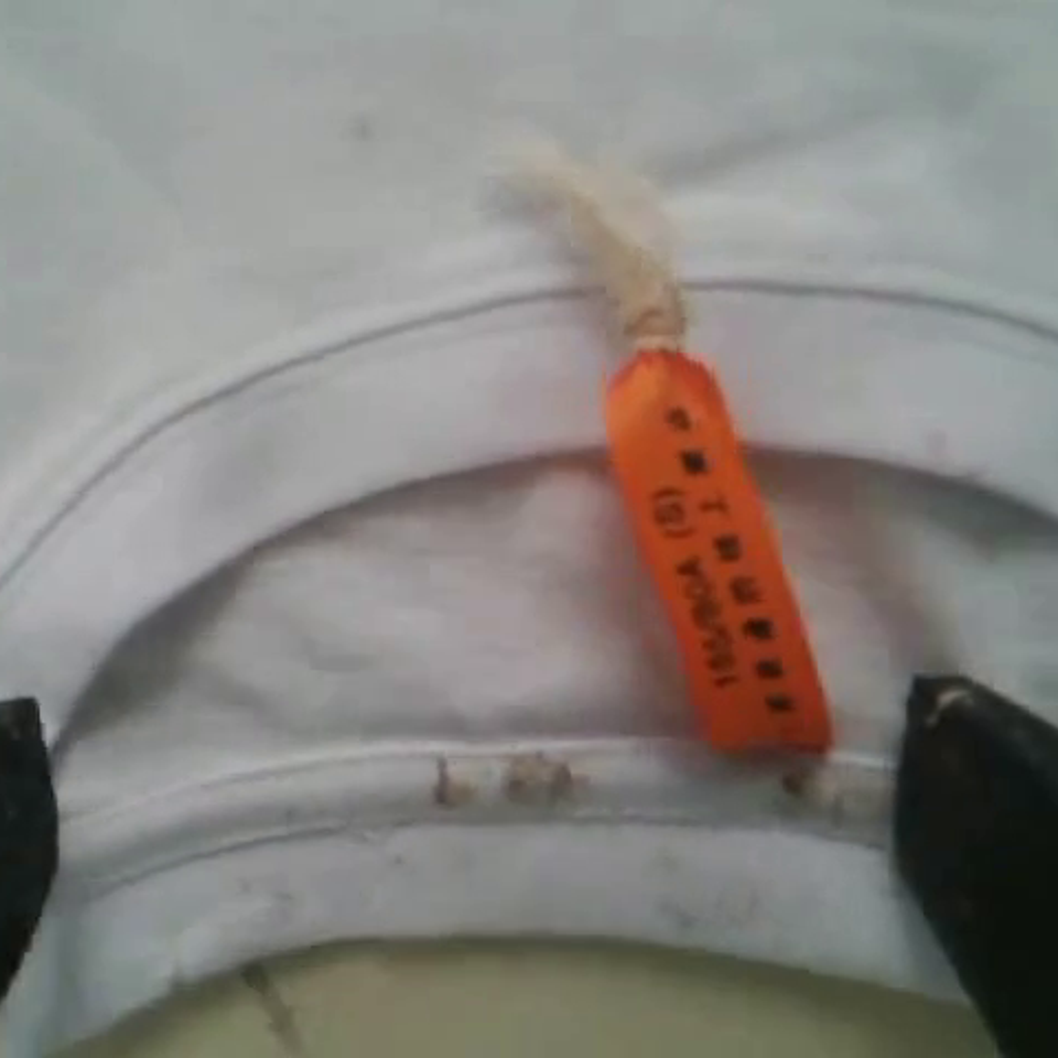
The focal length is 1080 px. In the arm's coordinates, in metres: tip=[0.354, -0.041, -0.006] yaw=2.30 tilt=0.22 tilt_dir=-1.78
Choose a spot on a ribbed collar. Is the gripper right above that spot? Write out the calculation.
Ribbed collar: pixel (422, 860)
Going straight down, the gripper lands at: (480, 753)
Error right in the picture ≈ -0.006 m
Error up in the picture ≈ -0.013 m
Picture right, in the arm's axes = (cos(yaw), sin(yaw)) = (cos(2.30), sin(2.30)) = (-0.666, 0.746)
Picture up, in the arm's axes = (-sin(yaw), cos(yaw)) = (-0.746, -0.666)
Move = error right · picture right + error up · picture up = -0.006 · (-0.666, 0.746) + (-0.013) · (-0.746, -0.666) = (0.014, 0.004) m
New position = tip + move = (0.354, -0.041) + (0.014, 0.004) = (0.368, -0.037) m
Distance to move = √(0.014² + 0.004²) = 0.015 m
Lined up (within 0.02 m)? 0.015 < 0.02, so yes
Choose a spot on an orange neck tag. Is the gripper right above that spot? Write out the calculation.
Orange neck tag: pixel (715, 552)
Going straight down, the gripper lands at: (480, 753)
Error right in the picture ≈ 0.025 m
Error up in the picture ≈ 0.026 m
Picture right, in the arm's axes = (cos(yaw), sin(yaw)) = (cos(2.30), sin(2.30)) = (-0.666, 0.746)
Picture up, in the arm's axes = (-sin(yaw), cos(yaw)) = (-0.746, -0.666)
Move = error right · picture right + error up · picture up = 0.025 · (-0.666, 0.746) + 0.026 · (-0.746, -0.666) = (-0.036, 0.001) m
New position = tip + move = (0.354, -0.041) + (-0.036, 0.001) = (0.318, -0.040) m
Distance to move = √((-0.036)² + 0.001²) = 0.036 m
Lined up (within 0.02 m)? 0.036 ≥ 0.02, so no
